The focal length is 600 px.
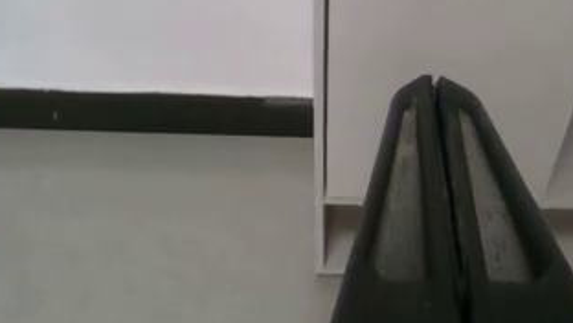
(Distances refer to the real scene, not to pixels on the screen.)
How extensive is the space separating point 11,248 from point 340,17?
0.41m

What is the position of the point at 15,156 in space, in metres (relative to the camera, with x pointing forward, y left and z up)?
(0.688, 0.281, 0.007)

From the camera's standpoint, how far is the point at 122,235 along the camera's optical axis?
61.8cm

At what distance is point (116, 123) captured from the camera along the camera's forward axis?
27.16 inches

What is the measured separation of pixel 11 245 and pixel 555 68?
1.687 feet

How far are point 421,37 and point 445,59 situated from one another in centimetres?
2.6

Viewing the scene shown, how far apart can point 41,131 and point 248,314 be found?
1.071 feet

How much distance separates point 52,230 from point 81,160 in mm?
88

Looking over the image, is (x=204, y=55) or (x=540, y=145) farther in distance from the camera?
(x=204, y=55)

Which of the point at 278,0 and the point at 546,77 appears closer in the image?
the point at 546,77

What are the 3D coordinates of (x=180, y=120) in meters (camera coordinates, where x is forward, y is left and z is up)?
(0.681, 0.112, 0.047)

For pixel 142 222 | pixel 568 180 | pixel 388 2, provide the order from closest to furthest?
pixel 388 2
pixel 568 180
pixel 142 222

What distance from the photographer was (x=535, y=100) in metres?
0.41

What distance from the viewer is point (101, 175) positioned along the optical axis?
667 mm

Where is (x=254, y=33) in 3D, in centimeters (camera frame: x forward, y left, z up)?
(61.4, 3.1, 13.0)

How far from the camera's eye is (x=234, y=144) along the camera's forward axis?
0.69 metres

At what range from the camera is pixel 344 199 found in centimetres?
48.6

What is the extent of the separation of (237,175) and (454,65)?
1.044 ft

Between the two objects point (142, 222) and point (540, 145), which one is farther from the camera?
point (142, 222)

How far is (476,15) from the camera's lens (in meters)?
0.37

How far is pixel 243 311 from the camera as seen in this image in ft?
1.84

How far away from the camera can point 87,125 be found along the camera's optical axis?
2.278ft

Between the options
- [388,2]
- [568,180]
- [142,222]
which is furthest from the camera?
[142,222]
